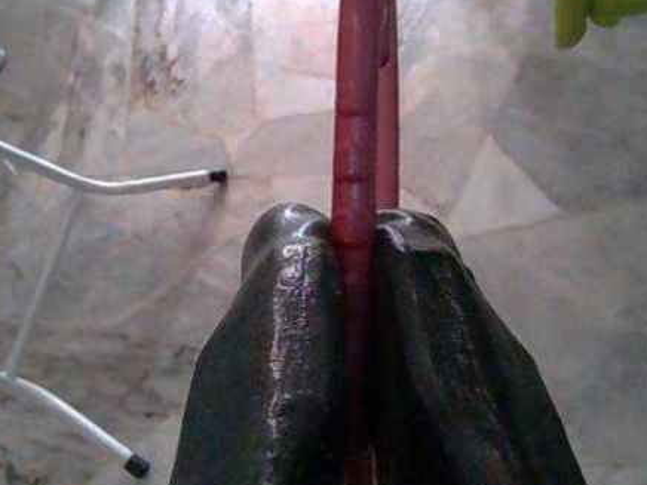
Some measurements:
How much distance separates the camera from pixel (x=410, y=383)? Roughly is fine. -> 7 centimetres.
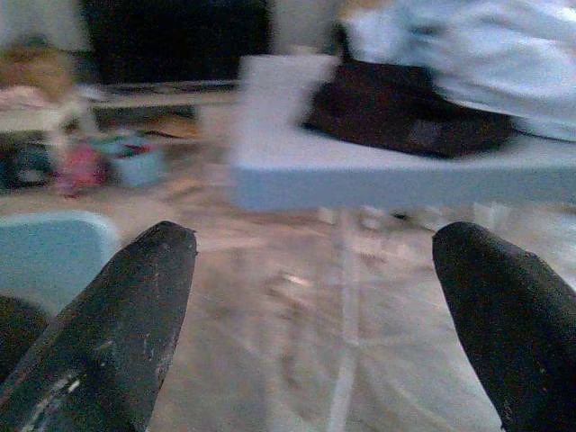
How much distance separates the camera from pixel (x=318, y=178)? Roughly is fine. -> 31 centimetres.
